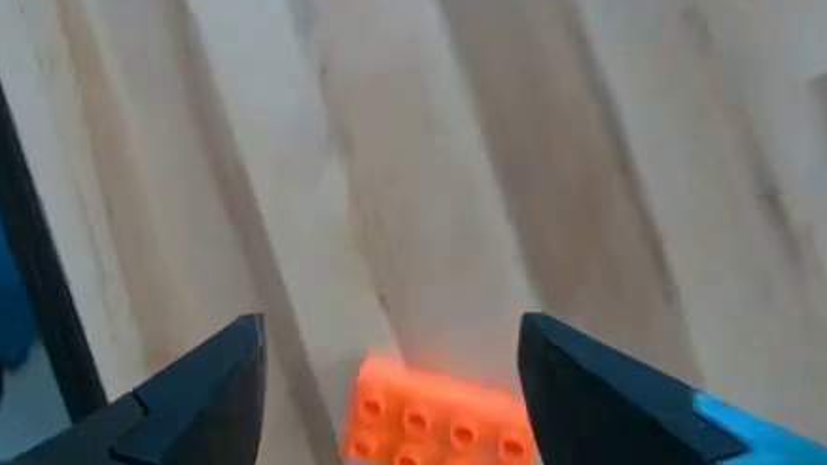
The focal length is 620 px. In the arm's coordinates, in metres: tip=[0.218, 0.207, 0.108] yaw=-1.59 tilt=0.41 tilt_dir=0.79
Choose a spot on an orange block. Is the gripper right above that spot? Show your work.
Orange block: at (443, 431)
Where the gripper would land: (470, 261)
Offset right in the image ≈ -0.006 m
Offset up in the image ≈ -0.056 m
Image right, in the arm's axes = (cos(yaw), sin(yaw)) = (cos(-1.59), sin(-1.59)) = (-0.019, -1.000)
Image up, in the arm's axes = (-sin(yaw), cos(yaw)) = (1.000, -0.019)
Move = offset right × image right + offset up × image up = -0.006 × (-0.019, -1.000) + (-0.056) × (1.000, -0.019) = (-0.056, 0.007) m
Goal = tip + move = (0.218, 0.207) + (-0.056, 0.007) = (0.162, 0.214) m
Length of the move = √((-0.056)² + 0.007²) = 0.056 m
Lined up (within 0.02 m)? 0.056 ≥ 0.02, so no
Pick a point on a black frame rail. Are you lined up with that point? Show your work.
Black frame rail: at (8, 176)
Where the gripper would land: (470, 261)
Offset right in the image ≈ -0.200 m
Offset up in the image ≈ 0.030 m
Image right, in the arm's axes = (cos(yaw), sin(yaw)) = (cos(-1.59), sin(-1.59)) = (-0.019, -1.000)
Image up, in the arm's axes = (-sin(yaw), cos(yaw)) = (1.000, -0.019)
Move = offset right × image right + offset up × image up = -0.200 × (-0.019, -1.000) + 0.030 × (1.000, -0.019) = (0.034, 0.199) m
Goal = tip + move = (0.218, 0.207) + (0.034, 0.199) = (0.252, 0.406) m
Length of the move = √(0.034² + 0.199²) = 0.202 m
Lined up (within 0.02 m)? 0.202 ≥ 0.02, so no
